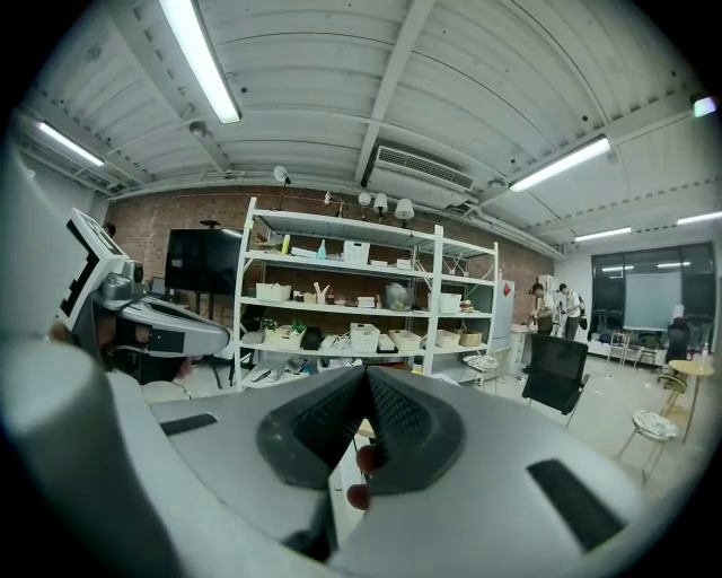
the point at <307, 266> depth from viewpoint (m) ... 2.09
the point at <425, 245> depth from viewpoint (m) ... 2.15
the point at <289, 255> depth from viewpoint (m) ... 1.52
the point at <503, 231> depth from viewpoint (m) ... 2.55
the point at <301, 160> depth from viewpoint (m) ... 2.05
the point at <502, 278> depth from viewpoint (m) ... 2.83
camera-to-point at <289, 137> distance (m) ... 1.60
3D distance between the point at <502, 278> and the point at <503, 231> (m) ... 0.90
